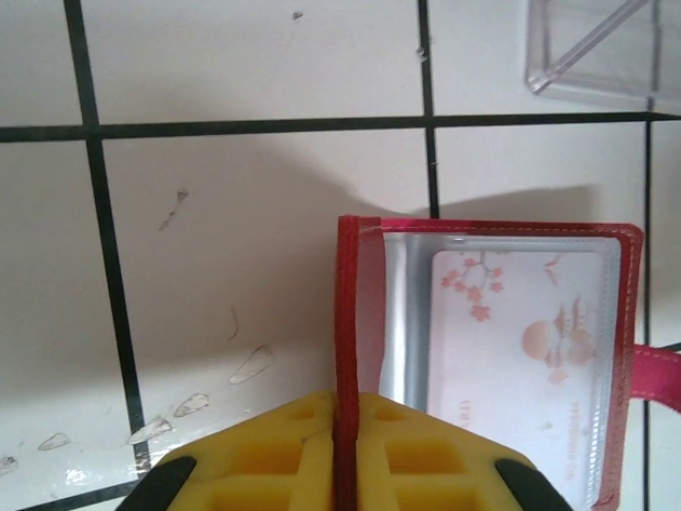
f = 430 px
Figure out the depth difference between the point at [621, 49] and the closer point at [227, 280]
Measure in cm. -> 3.5 centimetres.
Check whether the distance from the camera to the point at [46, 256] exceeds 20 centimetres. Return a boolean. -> False
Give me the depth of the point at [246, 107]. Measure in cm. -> 12.3 centimetres.
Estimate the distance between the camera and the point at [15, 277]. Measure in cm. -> 10.9 centimetres.
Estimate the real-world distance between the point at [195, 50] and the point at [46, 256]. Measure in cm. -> 6.8 centimetres.
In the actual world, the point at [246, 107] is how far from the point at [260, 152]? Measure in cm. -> 1.3 centimetres.
